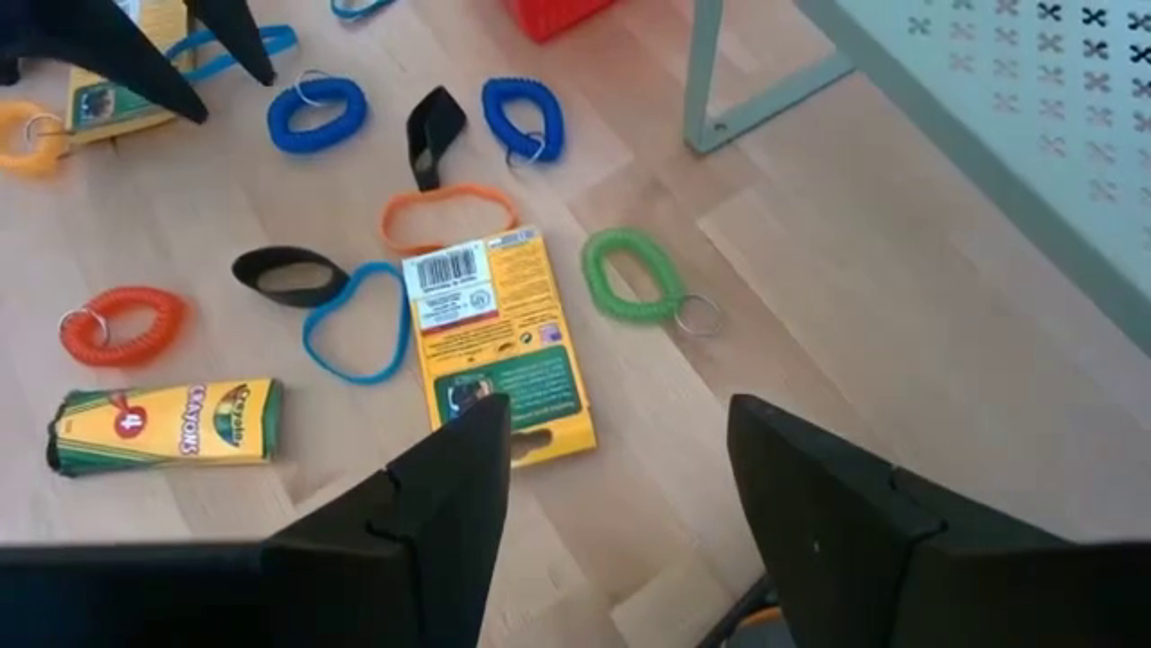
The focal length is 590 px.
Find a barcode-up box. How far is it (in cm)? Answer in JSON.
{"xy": [493, 339], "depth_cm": 27.2}
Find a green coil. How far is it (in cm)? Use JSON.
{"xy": [621, 240], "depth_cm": 29.4}
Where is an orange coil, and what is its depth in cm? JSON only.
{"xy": [133, 297], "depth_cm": 30.0}
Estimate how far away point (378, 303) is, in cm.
29.4
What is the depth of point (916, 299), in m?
0.277
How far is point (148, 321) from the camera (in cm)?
30.0
